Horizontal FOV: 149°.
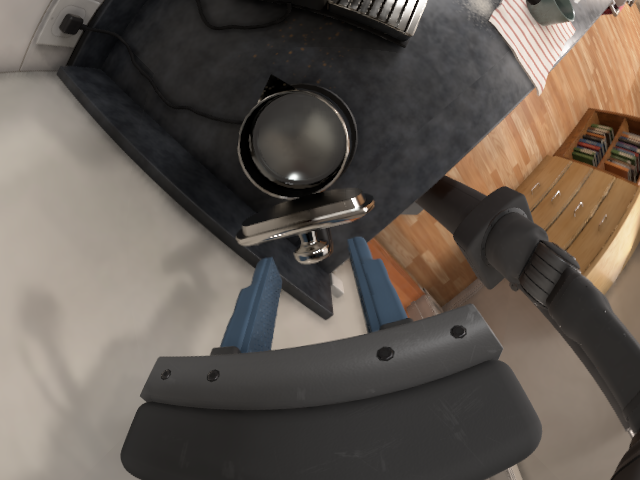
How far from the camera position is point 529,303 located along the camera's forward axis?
1.15m

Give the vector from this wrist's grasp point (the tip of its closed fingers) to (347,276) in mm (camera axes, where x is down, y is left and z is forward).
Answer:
(73, -70, 424)

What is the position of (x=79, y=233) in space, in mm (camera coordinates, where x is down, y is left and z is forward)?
(-5, 199, 134)

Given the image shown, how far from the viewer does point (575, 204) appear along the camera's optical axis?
0.82 meters

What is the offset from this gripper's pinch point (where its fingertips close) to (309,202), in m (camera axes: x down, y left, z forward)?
(-0.038, 0.003, 0.006)

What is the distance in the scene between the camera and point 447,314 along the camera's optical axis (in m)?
0.06

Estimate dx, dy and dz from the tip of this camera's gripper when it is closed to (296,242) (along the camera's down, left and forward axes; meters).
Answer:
(-0.009, 0.036, 0.262)

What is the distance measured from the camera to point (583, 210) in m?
0.76

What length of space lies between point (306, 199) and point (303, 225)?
49 mm

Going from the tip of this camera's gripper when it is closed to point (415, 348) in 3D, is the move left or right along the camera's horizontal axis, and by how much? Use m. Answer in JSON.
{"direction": "right", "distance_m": 0.029}

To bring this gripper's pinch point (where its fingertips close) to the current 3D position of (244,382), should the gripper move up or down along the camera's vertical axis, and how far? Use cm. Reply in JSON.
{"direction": "down", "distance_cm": 2.6}

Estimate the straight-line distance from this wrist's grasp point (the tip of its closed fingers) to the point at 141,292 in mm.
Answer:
144

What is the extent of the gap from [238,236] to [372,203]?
84mm

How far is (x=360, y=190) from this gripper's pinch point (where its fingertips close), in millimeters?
54

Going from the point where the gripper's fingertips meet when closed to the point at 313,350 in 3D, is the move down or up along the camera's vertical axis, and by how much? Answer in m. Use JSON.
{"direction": "down", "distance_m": 0.018}

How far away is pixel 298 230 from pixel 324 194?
0.176 feet

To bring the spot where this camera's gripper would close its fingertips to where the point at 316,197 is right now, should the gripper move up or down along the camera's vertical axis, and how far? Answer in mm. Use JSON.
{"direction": "up", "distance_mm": 44}

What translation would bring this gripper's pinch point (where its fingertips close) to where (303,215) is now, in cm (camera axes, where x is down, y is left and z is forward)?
(-2.7, 0.5, -1.8)

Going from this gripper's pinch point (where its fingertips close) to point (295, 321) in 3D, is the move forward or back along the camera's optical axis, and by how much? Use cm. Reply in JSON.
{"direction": "forward", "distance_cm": 14.9}

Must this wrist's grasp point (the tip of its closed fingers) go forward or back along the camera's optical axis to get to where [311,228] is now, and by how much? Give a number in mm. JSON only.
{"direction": "back", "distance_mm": 19}
